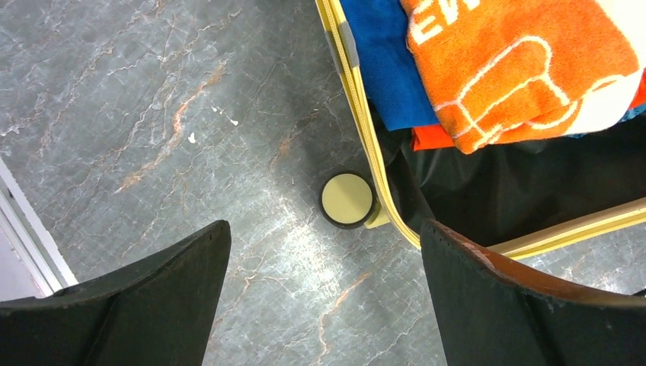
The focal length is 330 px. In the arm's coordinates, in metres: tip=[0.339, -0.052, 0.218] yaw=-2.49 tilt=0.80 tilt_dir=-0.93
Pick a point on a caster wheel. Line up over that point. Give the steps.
Caster wheel: at (347, 198)
Spot straight below the gripper: (323, 186)
Gap right in the image ~ 0.023 m
Gap up in the image ~ -0.008 m
Image right, in the arm's axes = (cos(yaw), sin(yaw)) = (cos(-2.49), sin(-2.49)) = (-0.795, -0.606)
Image up, in the arm's axes = (-sin(yaw), cos(yaw)) = (0.606, -0.795)
Move = gap right * image right + gap up * image up = 0.023 * (-0.795, -0.606) + (-0.008) * (0.606, -0.795) = (-0.023, -0.008) m
New position = tip + move = (0.339, -0.052) + (-0.023, -0.008) = (0.316, -0.060) m
Distance to move = sqrt((-0.023)**2 + (-0.008)**2) = 0.024 m
Already lined up (within 0.02 m)? 0.024 >= 0.02, so no
